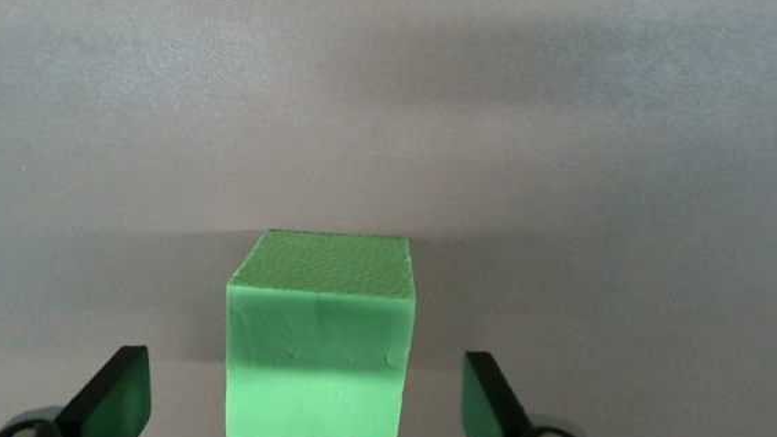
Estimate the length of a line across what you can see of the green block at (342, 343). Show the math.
Real size ≈ 6.0 cm
Opposite edges: (227, 337), (409, 347)
Apparent size = sqrt((409 - 227)^2 + (347 - 337)^2) = 182 px
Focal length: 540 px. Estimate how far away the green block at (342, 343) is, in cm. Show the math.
Distance from the camera = focal length * real size / apparent size = 540 * 6.0 / 182 = 17.8 cm
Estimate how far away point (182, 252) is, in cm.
23.6
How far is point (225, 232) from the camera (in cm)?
23.3
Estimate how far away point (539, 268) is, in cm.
22.8
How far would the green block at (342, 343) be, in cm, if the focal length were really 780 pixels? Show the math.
Distance from the camera = focal length * real size / apparent size = 780 * 6.0 / 182 = 25.7 cm
